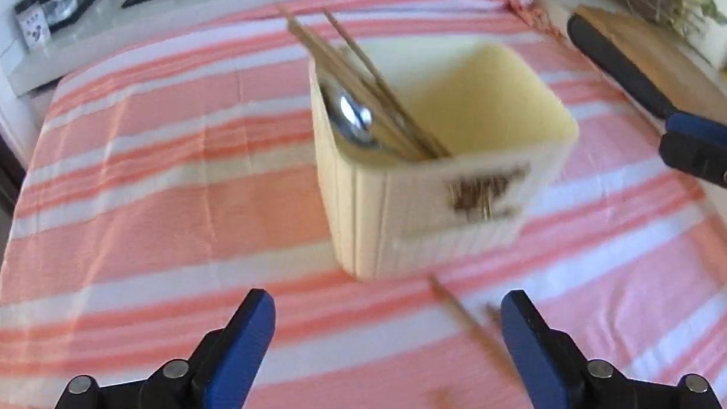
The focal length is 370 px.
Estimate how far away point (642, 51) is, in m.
0.435
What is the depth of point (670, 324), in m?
0.256
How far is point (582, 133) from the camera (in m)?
0.398
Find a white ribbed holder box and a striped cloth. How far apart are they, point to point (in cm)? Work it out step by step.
White ribbed holder box: pixel (400, 217), depth ≈ 20.8 cm
Striped cloth: pixel (170, 193), depth ≈ 30.0 cm
Offset in the image plane ≈ 21.0 cm
Depth offset = 30.0 - 20.8 = 9.2 cm
Straight-line distance = sqrt(offset in the image plane^2 + depth offset^2) = sqrt(21.0^2 + 9.2^2) = 22.9 cm
